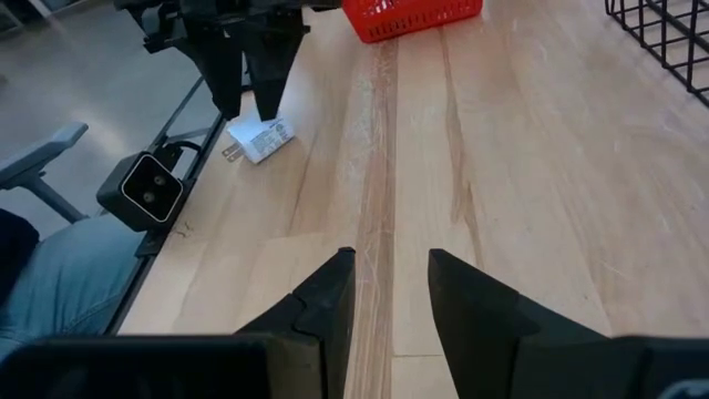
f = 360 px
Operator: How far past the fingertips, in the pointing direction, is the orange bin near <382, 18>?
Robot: Roughly 12 in.
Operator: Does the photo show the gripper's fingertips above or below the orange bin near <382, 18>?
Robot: Below.
